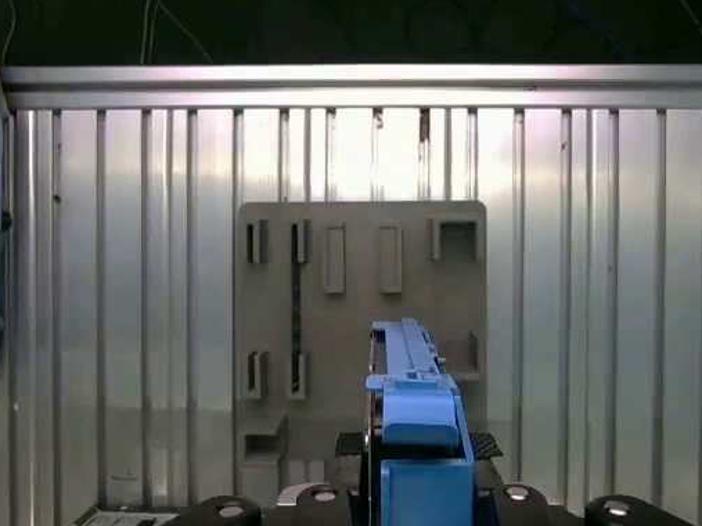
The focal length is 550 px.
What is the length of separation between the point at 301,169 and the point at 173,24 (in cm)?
106.1

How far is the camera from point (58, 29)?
4.426 ft

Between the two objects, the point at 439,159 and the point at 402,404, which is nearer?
the point at 402,404

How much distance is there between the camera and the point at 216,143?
18.64 inches

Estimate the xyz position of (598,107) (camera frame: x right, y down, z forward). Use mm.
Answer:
(210, -132, 451)

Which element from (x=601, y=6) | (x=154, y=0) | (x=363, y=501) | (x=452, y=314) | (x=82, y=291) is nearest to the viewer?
(x=363, y=501)

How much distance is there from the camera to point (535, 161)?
45.7 cm

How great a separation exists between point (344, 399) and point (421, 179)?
19.8 centimetres

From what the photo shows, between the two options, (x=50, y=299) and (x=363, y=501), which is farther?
(x=50, y=299)

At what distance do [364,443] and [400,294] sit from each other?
1.043 feet

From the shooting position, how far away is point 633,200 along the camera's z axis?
0.45 m

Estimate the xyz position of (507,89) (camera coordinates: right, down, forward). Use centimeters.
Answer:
(13.3, -14.8, 45.6)

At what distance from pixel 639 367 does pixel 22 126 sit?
1.868ft

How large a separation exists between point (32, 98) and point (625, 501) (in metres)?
0.54

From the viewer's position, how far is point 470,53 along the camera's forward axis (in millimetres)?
1272

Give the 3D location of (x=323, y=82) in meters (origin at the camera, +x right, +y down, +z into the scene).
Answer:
(-0.023, -0.155, 0.468)

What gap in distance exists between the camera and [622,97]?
0.45 meters

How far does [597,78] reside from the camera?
1.468 ft

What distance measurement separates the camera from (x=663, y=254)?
0.45m

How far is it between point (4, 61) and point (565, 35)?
136.2cm

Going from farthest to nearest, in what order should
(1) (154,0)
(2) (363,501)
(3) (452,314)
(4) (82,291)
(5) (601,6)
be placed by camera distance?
(1) (154,0), (5) (601,6), (4) (82,291), (3) (452,314), (2) (363,501)

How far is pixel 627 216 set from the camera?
45.3cm

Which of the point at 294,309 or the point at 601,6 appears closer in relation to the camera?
the point at 294,309
